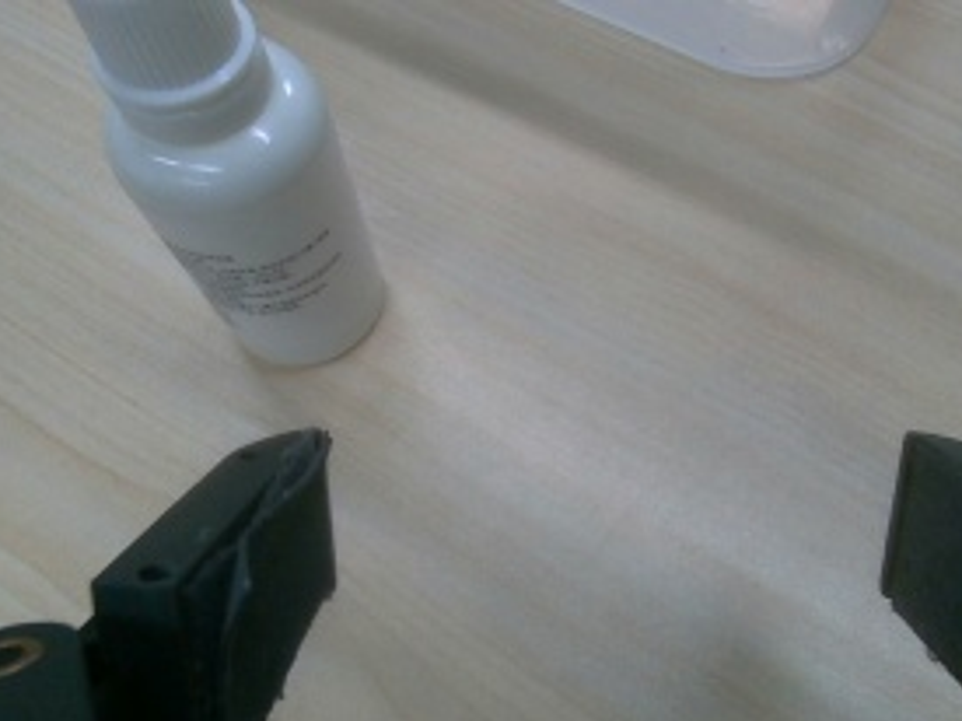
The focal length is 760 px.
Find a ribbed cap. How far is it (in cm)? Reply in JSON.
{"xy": [166, 43], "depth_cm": 8.5}
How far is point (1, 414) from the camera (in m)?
0.142
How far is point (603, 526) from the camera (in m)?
0.134
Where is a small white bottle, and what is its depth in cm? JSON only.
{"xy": [222, 141], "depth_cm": 9.7}
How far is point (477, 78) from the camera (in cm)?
17.0
